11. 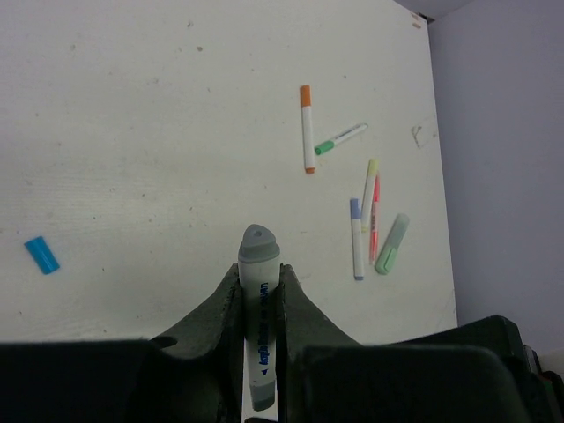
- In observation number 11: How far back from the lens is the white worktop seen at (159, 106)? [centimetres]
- 35.1 centimetres
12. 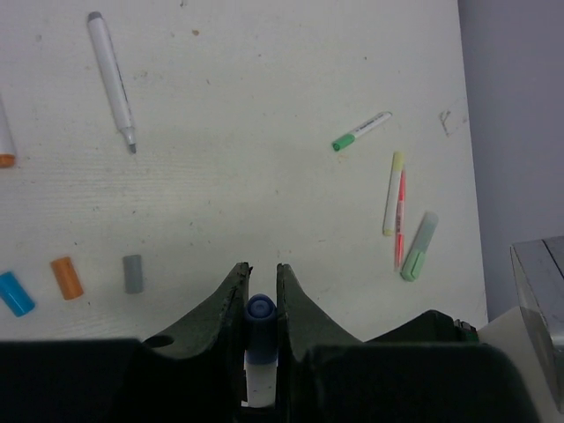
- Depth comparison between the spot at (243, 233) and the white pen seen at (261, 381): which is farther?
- The spot at (243, 233)
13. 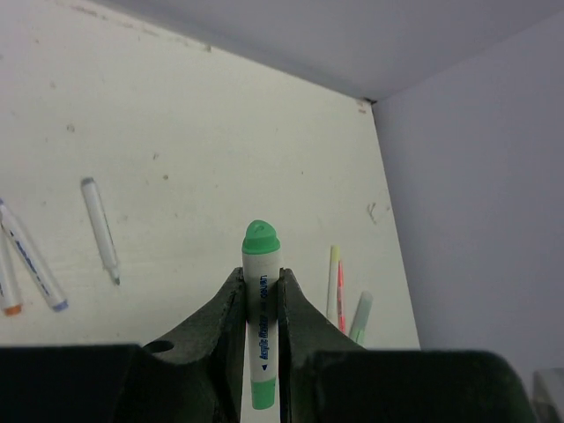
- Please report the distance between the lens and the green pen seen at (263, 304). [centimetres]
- 12.6 centimetres
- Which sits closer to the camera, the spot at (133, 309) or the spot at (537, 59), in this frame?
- The spot at (133, 309)
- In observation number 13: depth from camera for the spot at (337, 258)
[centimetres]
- 60.1 centimetres
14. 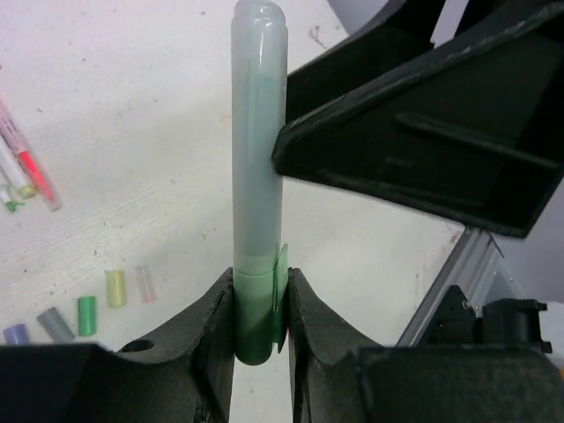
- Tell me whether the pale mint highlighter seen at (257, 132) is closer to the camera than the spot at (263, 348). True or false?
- True
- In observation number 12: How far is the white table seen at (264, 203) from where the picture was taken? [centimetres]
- 36.1 centimetres
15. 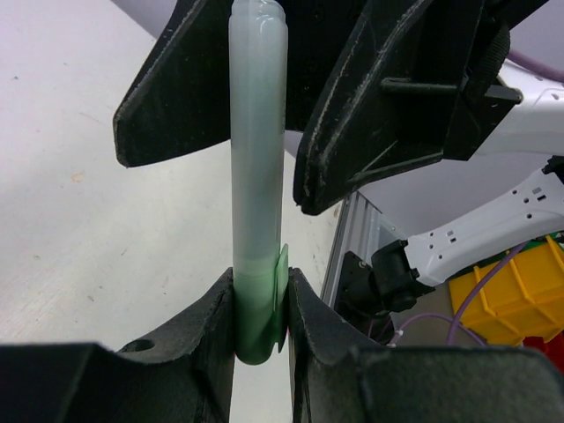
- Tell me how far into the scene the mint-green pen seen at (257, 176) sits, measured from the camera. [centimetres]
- 9.8 centimetres
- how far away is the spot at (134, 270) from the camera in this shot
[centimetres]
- 38.7 centimetres
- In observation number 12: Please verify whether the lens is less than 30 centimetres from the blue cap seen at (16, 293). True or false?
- True
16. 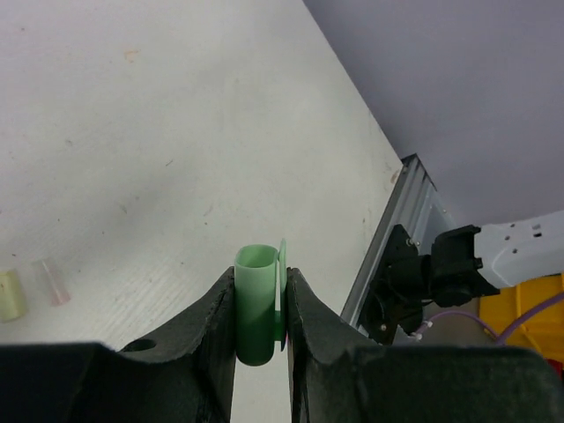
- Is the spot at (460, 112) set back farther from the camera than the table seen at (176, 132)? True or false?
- True
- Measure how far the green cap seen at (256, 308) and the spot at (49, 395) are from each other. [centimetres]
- 8.7 centimetres
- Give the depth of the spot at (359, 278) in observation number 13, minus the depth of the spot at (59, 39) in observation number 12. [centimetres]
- 38.0 centimetres
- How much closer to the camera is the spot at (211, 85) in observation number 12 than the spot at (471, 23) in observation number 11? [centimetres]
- 38.3 centimetres
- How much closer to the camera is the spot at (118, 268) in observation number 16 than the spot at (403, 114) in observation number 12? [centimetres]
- 24.5 centimetres
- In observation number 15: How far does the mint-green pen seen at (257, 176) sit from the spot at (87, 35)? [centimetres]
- 60.3 centimetres
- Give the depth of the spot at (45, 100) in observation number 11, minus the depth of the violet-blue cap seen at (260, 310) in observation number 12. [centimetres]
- 16.4 centimetres
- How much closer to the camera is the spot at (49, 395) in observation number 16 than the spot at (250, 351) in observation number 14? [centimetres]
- 8.6 centimetres
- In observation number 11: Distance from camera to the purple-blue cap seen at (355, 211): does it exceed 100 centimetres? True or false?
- False
